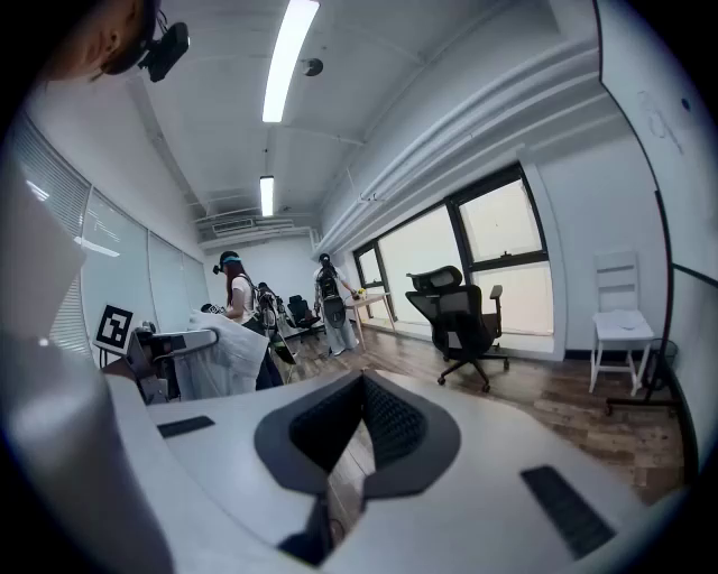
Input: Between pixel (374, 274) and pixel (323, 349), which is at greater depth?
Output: Pixel (374, 274).
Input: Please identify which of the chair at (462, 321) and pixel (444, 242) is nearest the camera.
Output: The chair at (462, 321).
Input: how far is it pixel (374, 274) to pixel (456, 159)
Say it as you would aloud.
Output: Two hundred sixty centimetres.
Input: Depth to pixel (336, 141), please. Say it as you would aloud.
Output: Two hundred fifteen centimetres.
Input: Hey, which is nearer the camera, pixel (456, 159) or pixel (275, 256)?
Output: Pixel (456, 159).
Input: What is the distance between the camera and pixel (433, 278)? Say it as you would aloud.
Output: Ninety-three centimetres.
